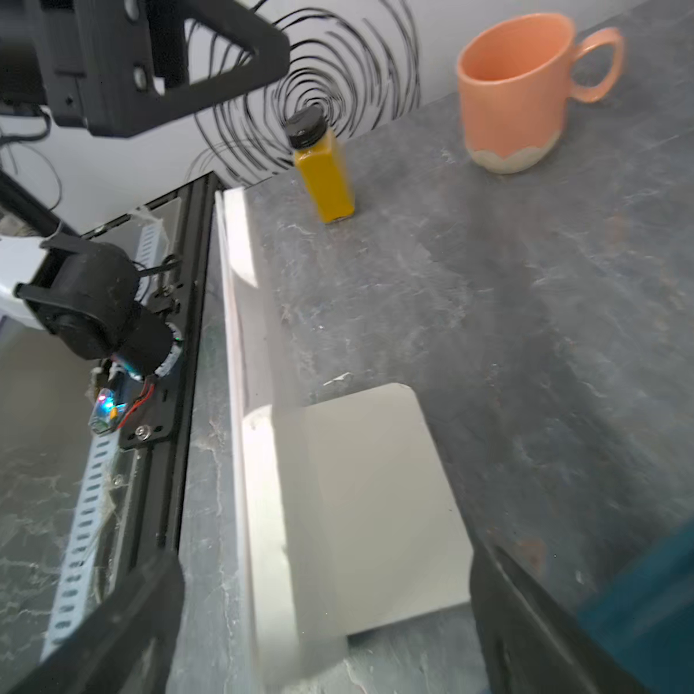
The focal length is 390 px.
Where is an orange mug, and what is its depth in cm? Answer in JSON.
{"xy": [516, 61], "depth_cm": 36.5}
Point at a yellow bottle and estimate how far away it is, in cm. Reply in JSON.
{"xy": [319, 160], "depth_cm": 38.9}
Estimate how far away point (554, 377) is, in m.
0.28
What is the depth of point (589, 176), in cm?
35.0
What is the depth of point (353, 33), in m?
0.49
